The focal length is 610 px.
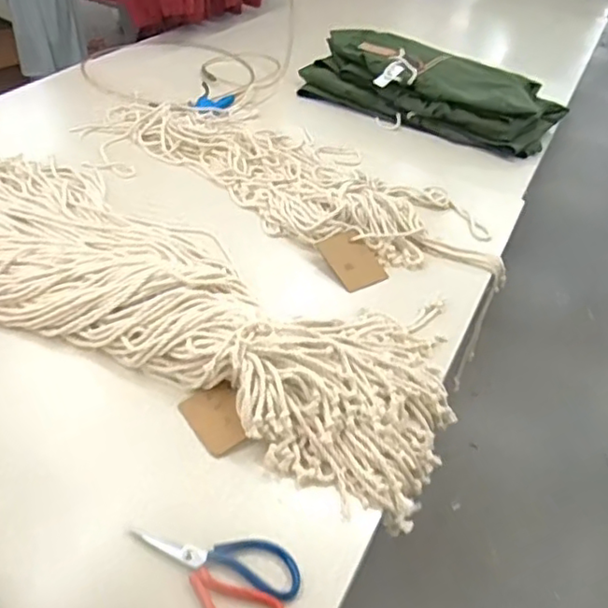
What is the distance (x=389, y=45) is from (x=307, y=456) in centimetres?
122.6

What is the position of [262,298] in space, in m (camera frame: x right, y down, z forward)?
(-0.072, -0.010, 1.070)

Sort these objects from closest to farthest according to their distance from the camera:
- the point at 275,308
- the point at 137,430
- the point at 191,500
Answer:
the point at 191,500 → the point at 137,430 → the point at 275,308

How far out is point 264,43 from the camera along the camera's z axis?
6.513 ft

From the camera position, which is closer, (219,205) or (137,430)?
(137,430)

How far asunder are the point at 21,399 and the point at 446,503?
1.121 metres

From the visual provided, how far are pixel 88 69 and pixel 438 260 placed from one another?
3.425ft

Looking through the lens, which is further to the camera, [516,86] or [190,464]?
[516,86]

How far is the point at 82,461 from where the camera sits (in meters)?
0.749

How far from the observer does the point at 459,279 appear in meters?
1.063

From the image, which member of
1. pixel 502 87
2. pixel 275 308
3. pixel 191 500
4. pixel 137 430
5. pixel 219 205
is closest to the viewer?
pixel 191 500

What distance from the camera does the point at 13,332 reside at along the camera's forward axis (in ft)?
2.837

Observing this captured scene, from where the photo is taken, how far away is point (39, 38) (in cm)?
252.8

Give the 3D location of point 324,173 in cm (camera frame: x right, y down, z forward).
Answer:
(4.2, -26.5, 124.2)

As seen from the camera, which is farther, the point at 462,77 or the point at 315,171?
the point at 462,77

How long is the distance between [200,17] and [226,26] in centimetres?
27.7

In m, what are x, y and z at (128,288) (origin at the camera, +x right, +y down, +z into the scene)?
(-0.249, -0.022, 0.871)

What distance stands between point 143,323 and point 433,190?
0.686 m

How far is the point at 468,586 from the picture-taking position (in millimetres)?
1499

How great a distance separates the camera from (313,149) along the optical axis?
4.368ft

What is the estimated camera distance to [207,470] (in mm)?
742

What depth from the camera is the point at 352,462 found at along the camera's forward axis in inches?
29.47

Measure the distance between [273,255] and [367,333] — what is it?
297 mm
